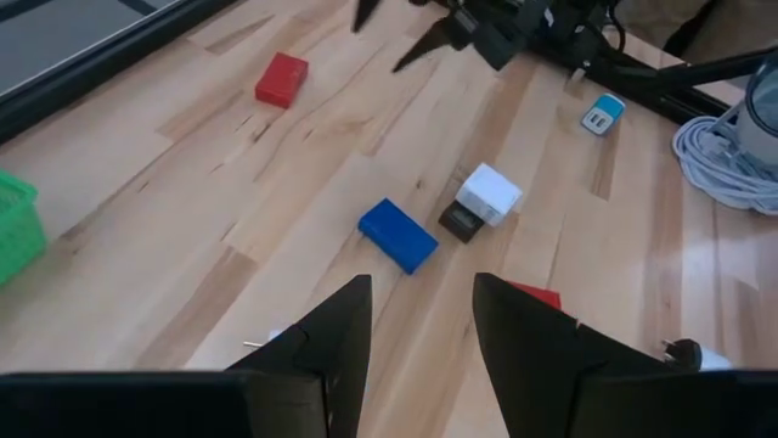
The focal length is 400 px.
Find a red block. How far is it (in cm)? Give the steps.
Pixel: (280, 84)
Endpoints: (265, 71), (298, 89)
Apparent span = √((298 − 265)² + (89 − 71)²) = 38 px
Physical span ≈ 3.8 cm
Depth = focal length × physical span / apparent span = 400 × 3.8 / 38 = 40.0 cm
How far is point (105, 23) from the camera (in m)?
1.530
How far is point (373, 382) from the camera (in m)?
0.280
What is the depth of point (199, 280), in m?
0.290
